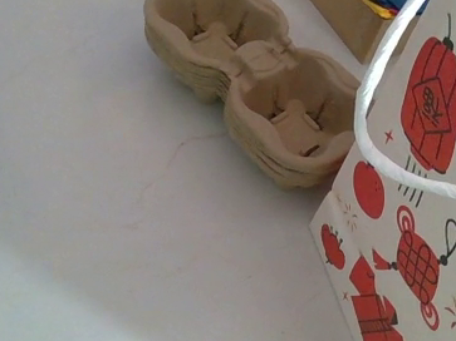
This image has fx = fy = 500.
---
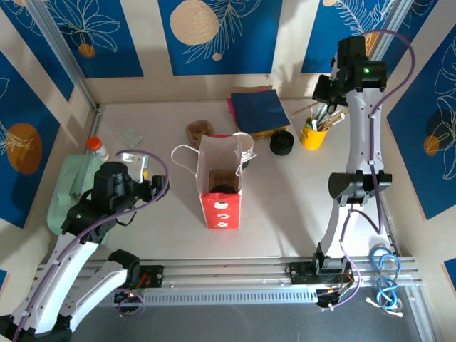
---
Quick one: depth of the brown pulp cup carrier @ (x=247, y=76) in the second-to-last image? 388 millimetres
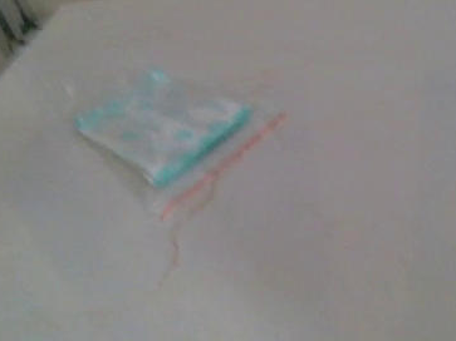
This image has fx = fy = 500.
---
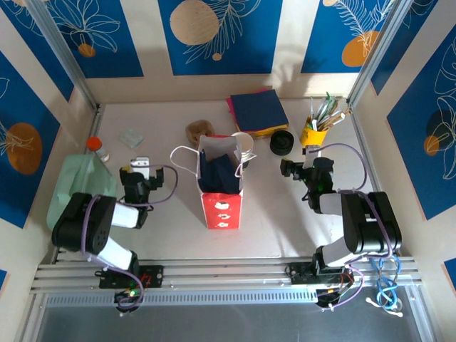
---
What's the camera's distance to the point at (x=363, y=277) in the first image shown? 314 millimetres
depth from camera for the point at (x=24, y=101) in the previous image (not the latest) 351 millimetres
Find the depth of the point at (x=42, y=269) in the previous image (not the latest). 226 millimetres
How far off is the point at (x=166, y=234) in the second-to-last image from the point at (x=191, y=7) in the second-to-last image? 248 millimetres
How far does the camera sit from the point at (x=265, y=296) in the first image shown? 357 millimetres
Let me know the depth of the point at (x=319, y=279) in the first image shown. 370 millimetres
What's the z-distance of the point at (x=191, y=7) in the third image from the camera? 412 millimetres
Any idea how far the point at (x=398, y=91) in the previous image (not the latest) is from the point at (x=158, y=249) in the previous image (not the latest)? 154 millimetres
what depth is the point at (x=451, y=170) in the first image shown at 207 millimetres
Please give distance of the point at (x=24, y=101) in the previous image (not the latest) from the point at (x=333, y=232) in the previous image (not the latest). 247 millimetres
